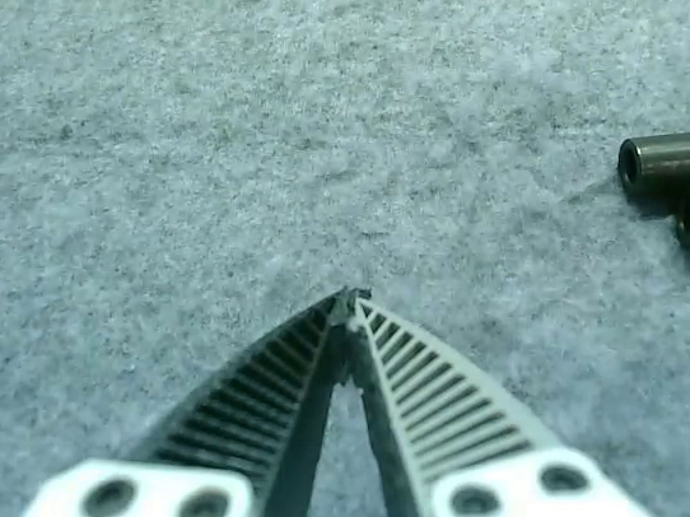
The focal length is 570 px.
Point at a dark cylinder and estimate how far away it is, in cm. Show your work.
Location: (665, 163)
Edge pixels: (684, 134), (689, 185)
Apparent size = √((689 − 684)² + (185 − 134)²) = 51 px
Physical size ≈ 1.6 cm
Depth = focal length × physical size ÷ apparent size = 570 × 1.6 ÷ 51 = 17.9 cm
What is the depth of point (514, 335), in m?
0.169
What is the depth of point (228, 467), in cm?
7.9
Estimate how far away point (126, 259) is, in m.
0.195
